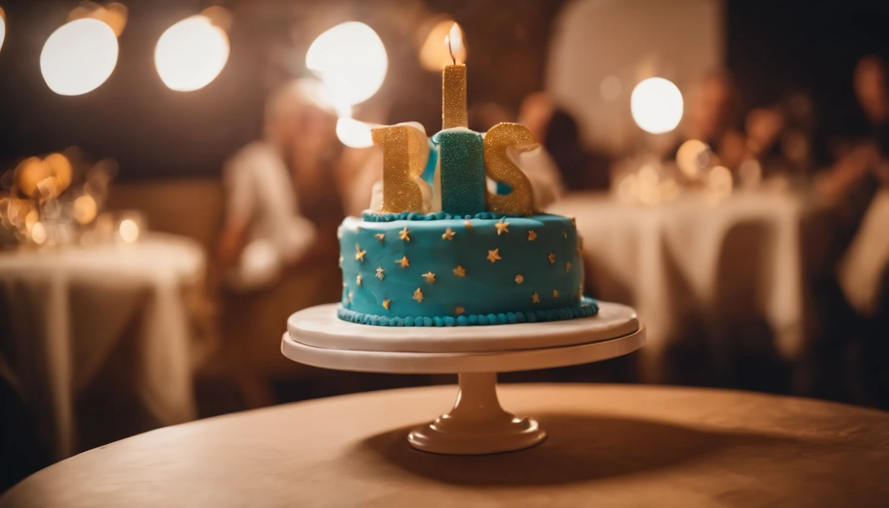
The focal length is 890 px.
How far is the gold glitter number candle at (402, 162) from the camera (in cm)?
199.7
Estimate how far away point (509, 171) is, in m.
1.990
